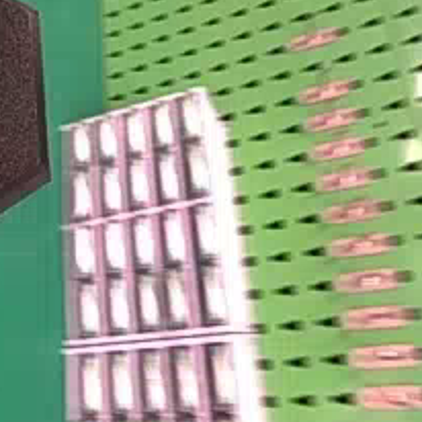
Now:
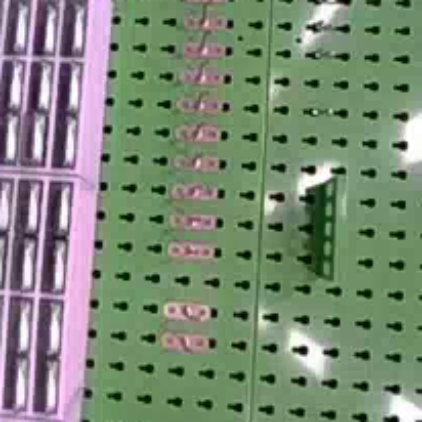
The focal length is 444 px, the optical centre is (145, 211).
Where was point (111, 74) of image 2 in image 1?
[239, 200]
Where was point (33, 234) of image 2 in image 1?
[192, 413]
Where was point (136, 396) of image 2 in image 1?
out of view
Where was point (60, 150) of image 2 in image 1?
[204, 305]
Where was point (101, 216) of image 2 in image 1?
[264, 364]
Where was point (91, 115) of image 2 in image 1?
[229, 255]
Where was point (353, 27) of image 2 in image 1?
out of view
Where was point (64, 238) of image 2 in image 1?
[230, 414]
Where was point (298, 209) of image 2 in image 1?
out of view
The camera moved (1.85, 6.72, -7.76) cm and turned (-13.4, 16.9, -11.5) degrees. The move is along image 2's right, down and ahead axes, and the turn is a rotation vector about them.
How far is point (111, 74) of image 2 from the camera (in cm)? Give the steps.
In image 1: (239, 200)
Lens distortion: small
Without the rotation = (239, 200) rotated by (13.4, -16.9, 11.5) degrees = (119, 101)
Parallax in y = 101 − 74 = 27 px
Pixels from centre = 101 − 211 = -110 px
Depth = (focal length × move down − pixels from centre × move ahead) / parallax = (444 × 6.72 − (-110) × (-7.76)) / 27 = (2983.68 − 853.6) / 27 = 2130.08 / 27 = 78.9 cm
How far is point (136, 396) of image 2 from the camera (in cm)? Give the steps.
In image 1: out of view, so can't triangulate
Depth by eye ≈ 72.4 cm
